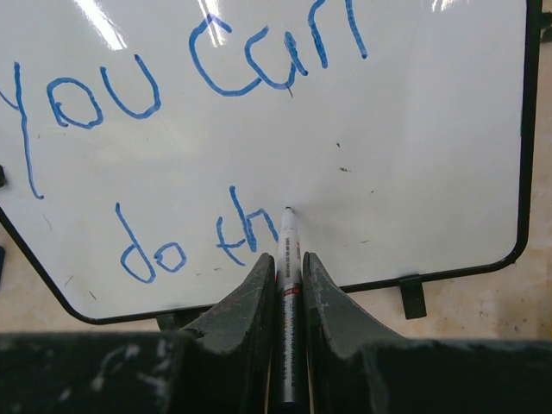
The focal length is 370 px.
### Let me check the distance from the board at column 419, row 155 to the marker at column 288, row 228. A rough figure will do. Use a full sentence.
distance from the board at column 419, row 155 to the marker at column 288, row 228 is roughly 8 centimetres

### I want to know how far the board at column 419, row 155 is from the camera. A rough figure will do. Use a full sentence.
From the look of it, the board at column 419, row 155 is 18 centimetres from the camera.

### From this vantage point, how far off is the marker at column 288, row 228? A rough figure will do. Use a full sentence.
Seen from the camera, the marker at column 288, row 228 lies at a depth of 18 centimetres.

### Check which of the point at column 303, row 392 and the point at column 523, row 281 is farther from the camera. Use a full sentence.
Of the point at column 303, row 392 and the point at column 523, row 281, the more remote from the camera is the point at column 523, row 281.

